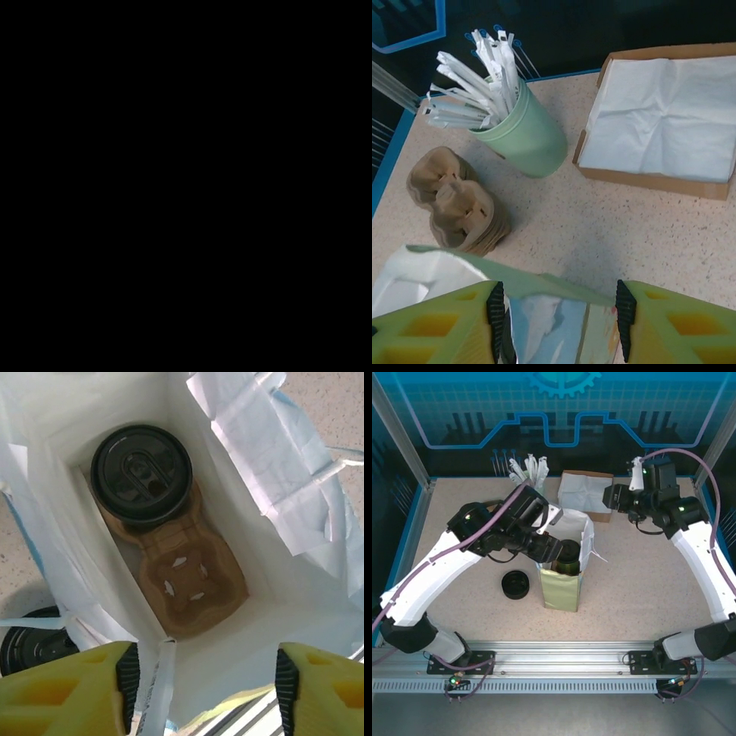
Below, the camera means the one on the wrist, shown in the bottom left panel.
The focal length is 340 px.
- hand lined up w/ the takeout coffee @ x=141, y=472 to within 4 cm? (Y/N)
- N
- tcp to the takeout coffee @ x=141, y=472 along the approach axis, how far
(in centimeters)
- ~20.9 cm
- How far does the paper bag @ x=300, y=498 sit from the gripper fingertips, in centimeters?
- ~12.1 cm
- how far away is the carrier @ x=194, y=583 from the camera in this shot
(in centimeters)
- ~40.1 cm
